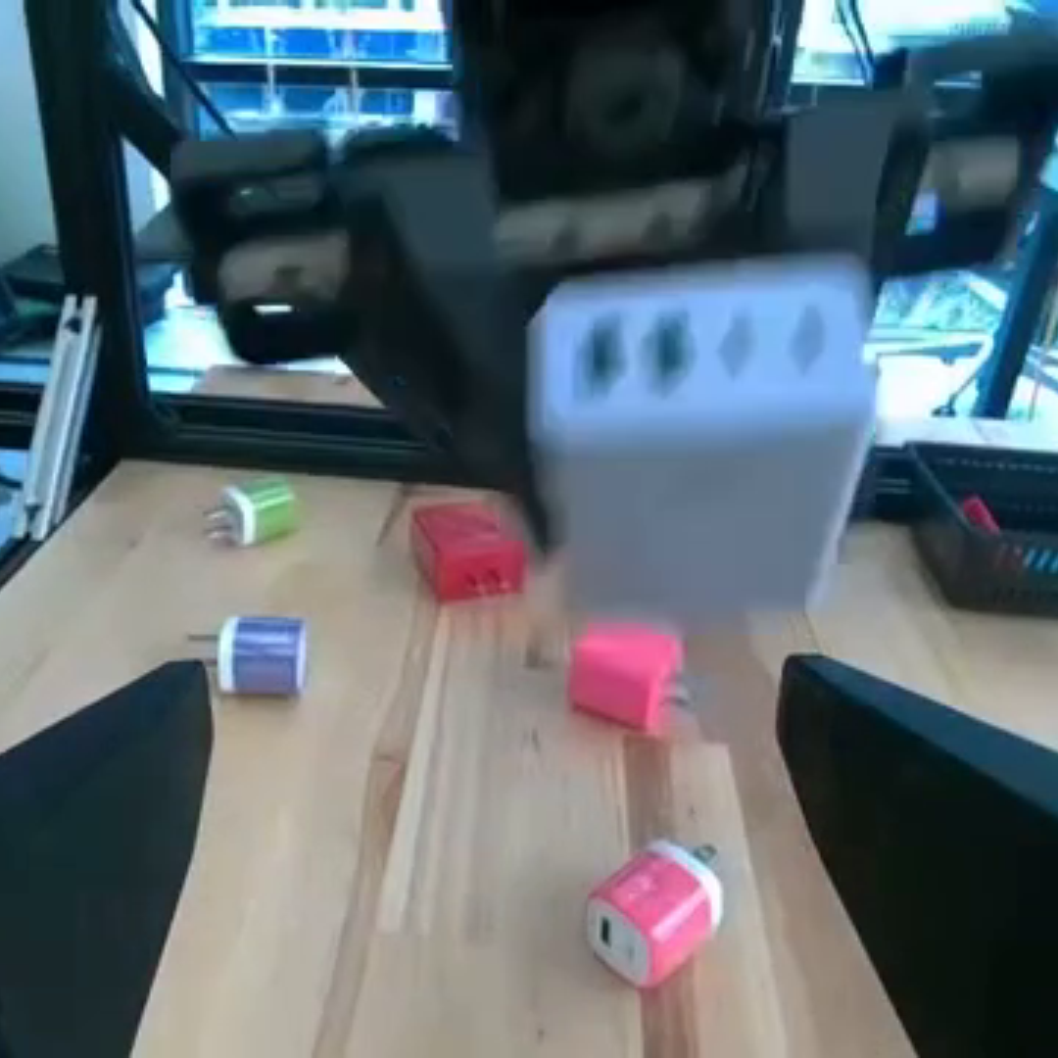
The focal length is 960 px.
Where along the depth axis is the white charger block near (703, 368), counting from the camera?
0.135m
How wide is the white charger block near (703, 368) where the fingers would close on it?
0.046m
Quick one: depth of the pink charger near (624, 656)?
0.406m
